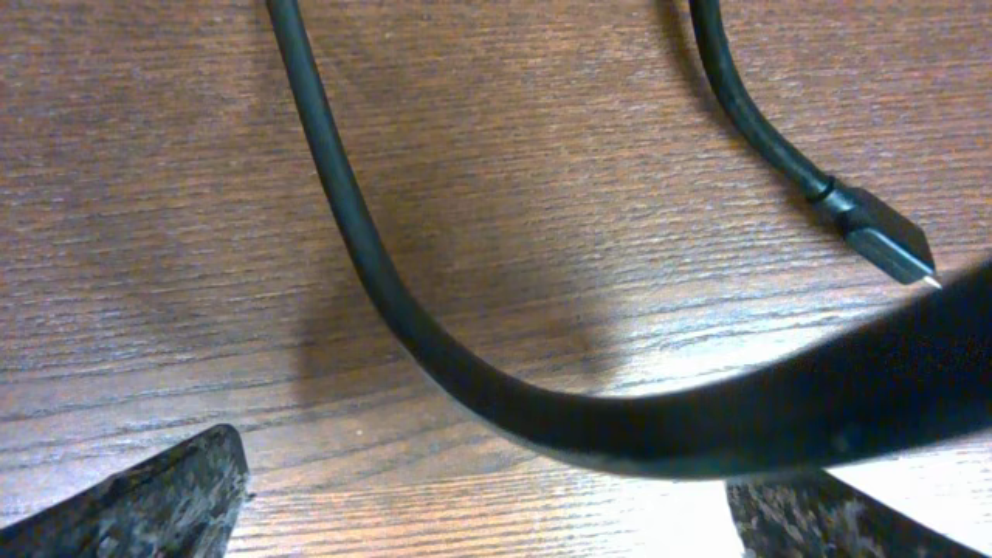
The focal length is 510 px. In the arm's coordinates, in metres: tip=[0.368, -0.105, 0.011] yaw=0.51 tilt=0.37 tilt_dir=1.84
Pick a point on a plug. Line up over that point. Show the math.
Plug: at (879, 233)
Where the gripper would land: (484, 415)
Offset right in the image ≈ 0.091 m
Offset up in the image ≈ 0.043 m
Image right, in the arm's axes = (cos(yaw), sin(yaw)) = (cos(0.51), sin(0.51)) = (0.873, 0.488)
Image up, in the arm's axes = (-sin(yaw), cos(yaw)) = (-0.488, 0.873)
Move = offset right × image right + offset up × image up = 0.091 × (0.873, 0.488) + 0.043 × (-0.488, 0.873) = (0.058, 0.082) m
Goal = tip + move = (0.368, -0.105) + (0.058, 0.082) = (0.426, -0.023) m
Length of the move = √(0.058² + 0.082²) = 0.100 m
Lined up to begin with (within 0.02 m)? 0.100 ≥ 0.02, so no
